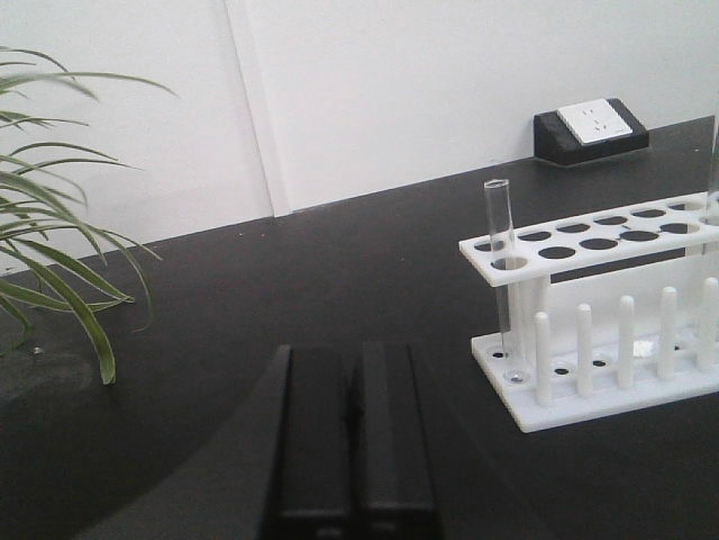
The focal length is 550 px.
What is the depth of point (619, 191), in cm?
71.7
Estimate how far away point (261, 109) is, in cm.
80.4
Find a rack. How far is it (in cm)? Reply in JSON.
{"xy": [607, 326], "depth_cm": 39.1}
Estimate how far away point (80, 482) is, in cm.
37.5
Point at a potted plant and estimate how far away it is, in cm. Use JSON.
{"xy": [56, 259], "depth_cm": 53.4}
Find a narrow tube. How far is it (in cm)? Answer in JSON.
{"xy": [500, 216], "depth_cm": 35.6}
